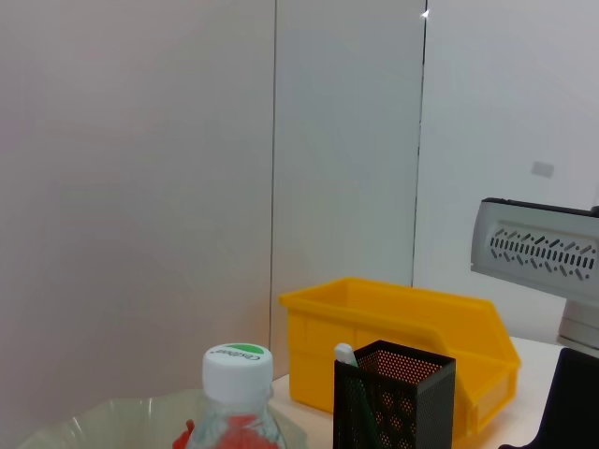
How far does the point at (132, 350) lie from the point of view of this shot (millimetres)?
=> 509mm.
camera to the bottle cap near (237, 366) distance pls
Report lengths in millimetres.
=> 241mm.
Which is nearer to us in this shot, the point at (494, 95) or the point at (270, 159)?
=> The point at (270, 159).
